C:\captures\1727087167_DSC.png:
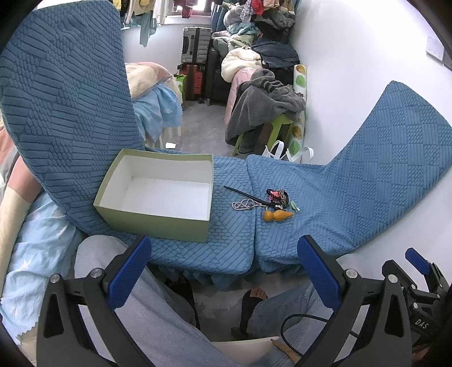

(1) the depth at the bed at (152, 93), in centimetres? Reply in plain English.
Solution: 58.8 centimetres, roughly.
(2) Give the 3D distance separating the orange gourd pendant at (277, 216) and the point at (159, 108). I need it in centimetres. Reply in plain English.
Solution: 60.3 centimetres
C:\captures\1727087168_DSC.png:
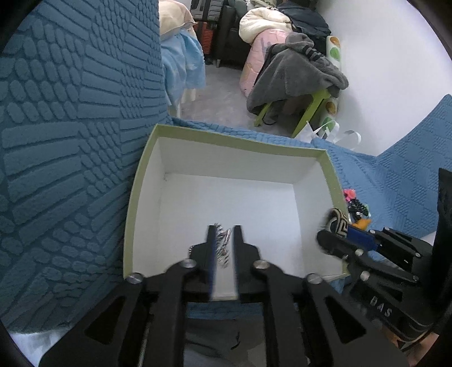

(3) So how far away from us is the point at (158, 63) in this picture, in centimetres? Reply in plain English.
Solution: It's roughly 19.6 centimetres from the lens.
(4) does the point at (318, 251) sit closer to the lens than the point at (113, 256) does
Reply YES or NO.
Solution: NO.
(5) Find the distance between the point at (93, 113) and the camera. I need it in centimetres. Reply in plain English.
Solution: 9.3 centimetres or so.
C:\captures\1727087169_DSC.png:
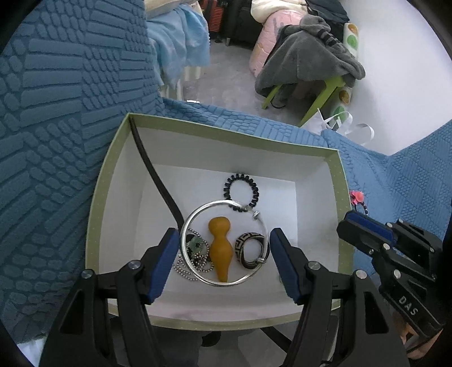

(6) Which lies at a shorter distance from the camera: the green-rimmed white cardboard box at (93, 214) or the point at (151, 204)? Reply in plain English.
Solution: The nearer one is the green-rimmed white cardboard box at (93, 214).
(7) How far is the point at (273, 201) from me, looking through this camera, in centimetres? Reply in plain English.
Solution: Maybe 25.4 centimetres.
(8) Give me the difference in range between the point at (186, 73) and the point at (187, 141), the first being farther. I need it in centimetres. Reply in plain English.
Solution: Roughly 47.4 centimetres.
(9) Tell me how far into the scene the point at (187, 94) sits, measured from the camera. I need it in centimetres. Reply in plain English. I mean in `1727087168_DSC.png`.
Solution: Roughly 75.9 centimetres.
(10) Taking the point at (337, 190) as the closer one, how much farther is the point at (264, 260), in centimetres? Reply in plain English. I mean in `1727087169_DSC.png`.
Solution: The point at (264, 260) sits 3.3 centimetres further back.
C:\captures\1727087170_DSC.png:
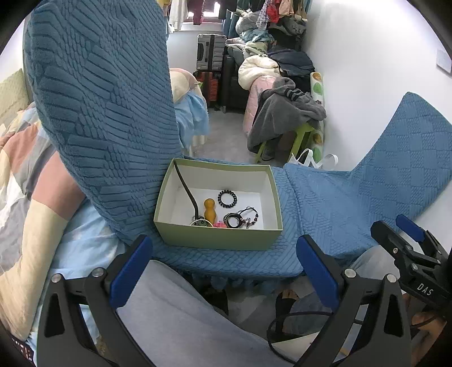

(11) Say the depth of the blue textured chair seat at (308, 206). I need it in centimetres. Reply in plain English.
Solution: That's 48.4 centimetres.
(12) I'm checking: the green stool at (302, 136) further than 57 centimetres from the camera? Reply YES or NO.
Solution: YES.
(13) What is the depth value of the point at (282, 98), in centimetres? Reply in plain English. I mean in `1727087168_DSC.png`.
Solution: That's 74.8 centimetres.
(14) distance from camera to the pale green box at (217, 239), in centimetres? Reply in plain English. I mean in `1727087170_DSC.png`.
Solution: Approximately 32.7 centimetres.
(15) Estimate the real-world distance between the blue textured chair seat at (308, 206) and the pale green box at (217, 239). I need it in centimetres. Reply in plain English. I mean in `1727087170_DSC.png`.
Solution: Roughly 31.4 centimetres in a straight line.
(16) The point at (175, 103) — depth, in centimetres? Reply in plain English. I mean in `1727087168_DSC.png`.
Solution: 41.4 centimetres or so.
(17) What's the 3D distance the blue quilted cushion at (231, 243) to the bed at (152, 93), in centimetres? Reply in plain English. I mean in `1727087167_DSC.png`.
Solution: approx 62.4 centimetres
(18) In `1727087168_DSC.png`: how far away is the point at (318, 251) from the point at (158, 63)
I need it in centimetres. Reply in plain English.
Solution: About 36.7 centimetres, straight-line.
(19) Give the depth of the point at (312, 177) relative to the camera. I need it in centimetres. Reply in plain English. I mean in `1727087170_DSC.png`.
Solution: It's roughly 58.4 centimetres from the lens.
